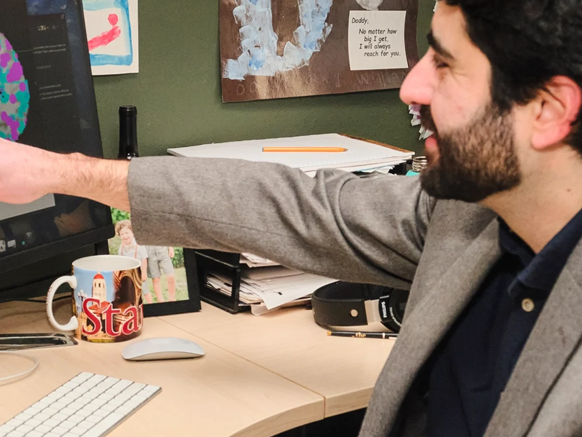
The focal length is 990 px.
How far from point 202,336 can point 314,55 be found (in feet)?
2.48

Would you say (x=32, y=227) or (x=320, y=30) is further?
(x=320, y=30)

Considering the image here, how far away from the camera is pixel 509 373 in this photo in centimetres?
109

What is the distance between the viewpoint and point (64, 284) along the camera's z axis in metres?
1.73

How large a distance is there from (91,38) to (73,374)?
0.66m

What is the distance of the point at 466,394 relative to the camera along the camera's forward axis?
1156 millimetres

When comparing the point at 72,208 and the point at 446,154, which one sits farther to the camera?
the point at 72,208

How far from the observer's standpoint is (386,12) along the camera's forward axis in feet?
7.15

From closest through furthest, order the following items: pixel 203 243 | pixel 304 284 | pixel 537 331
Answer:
pixel 537 331
pixel 203 243
pixel 304 284

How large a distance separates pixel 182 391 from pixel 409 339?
0.33 metres

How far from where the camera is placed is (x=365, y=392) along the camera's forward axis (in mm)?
1383

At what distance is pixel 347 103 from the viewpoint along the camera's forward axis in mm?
2165

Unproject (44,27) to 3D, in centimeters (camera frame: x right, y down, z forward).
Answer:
(-37, -28, 146)

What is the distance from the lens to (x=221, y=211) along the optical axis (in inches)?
52.4

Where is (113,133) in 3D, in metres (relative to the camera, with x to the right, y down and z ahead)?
(-0.33, -0.16, 1.80)

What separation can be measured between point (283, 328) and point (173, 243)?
335mm

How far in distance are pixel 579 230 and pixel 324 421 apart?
52.9 inches

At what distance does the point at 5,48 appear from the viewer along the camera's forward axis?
55.0 inches

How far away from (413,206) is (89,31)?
0.72 m

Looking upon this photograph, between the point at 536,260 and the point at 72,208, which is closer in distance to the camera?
the point at 536,260

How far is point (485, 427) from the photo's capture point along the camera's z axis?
1.11 meters

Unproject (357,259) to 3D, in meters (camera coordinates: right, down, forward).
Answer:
(0.09, 0.06, 1.36)

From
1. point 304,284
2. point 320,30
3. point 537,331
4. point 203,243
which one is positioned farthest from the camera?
point 320,30
